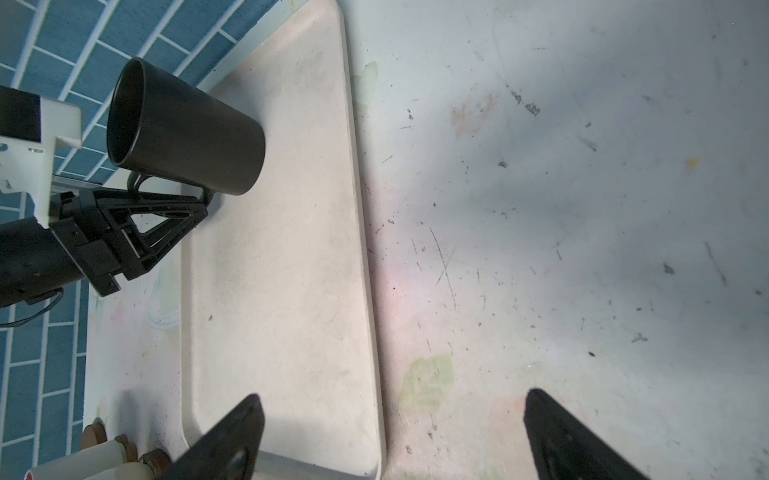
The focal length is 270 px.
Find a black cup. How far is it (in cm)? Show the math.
Pixel: (180, 137)
Opposite edges: (161, 177), (206, 93)
Span in pixels = √((206 − 161)² + (177 − 93)²) = 95 px
Actual span ≈ 7.9 cm
Distance from the camera = focal length × actual span / span in pixels = 270 × 7.9 / 95 = 22.5 cm
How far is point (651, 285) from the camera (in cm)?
12.5
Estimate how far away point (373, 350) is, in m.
0.184
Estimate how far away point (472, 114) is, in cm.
17.4
